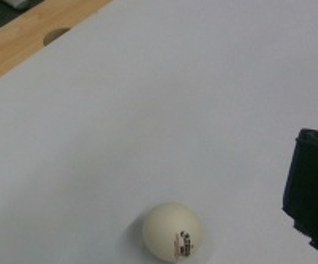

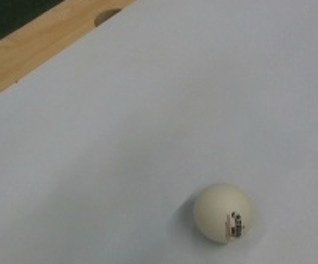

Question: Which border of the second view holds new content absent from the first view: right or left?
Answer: left

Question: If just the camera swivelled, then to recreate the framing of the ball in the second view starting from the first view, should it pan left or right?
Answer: left

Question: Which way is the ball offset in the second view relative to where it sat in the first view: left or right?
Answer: right

